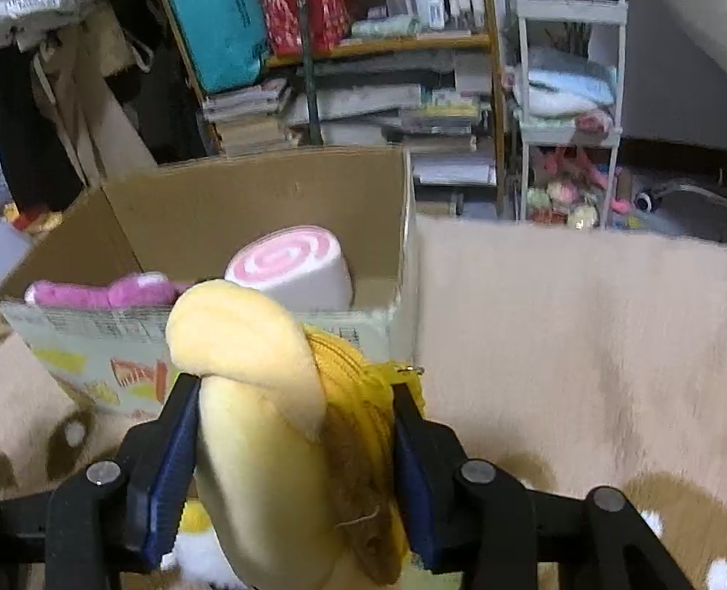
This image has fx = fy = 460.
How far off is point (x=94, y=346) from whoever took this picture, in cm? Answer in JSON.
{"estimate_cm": 21.8}
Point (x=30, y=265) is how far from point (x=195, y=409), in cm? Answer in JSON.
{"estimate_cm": 23.8}
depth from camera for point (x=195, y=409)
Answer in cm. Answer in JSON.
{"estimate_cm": 9.6}
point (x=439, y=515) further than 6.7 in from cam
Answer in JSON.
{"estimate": false}
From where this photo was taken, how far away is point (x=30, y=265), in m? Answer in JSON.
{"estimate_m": 0.243}
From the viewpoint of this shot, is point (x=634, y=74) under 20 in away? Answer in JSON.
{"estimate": false}
